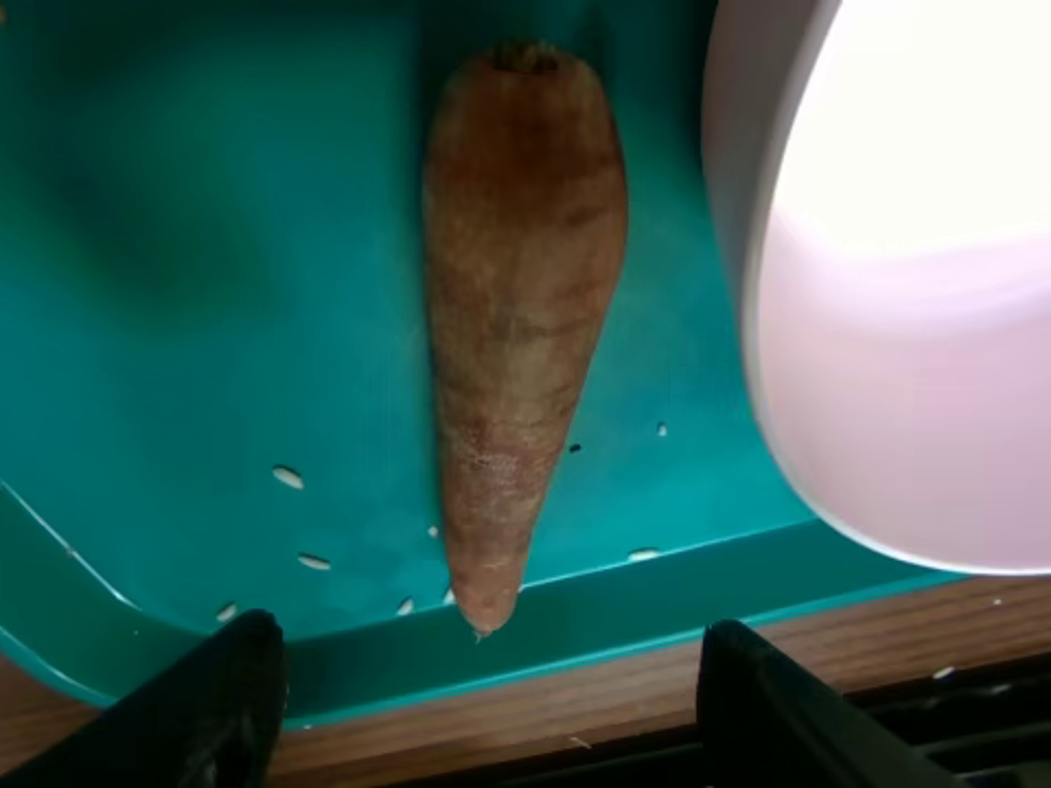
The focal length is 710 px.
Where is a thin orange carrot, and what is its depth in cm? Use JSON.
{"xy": [522, 329], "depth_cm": 8.9}
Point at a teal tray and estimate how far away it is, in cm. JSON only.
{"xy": [121, 329], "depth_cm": 11.5}
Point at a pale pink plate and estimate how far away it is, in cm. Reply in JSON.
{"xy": [975, 285], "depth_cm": 11.9}
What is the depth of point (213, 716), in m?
0.072
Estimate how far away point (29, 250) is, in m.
0.106
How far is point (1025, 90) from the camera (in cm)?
10.1
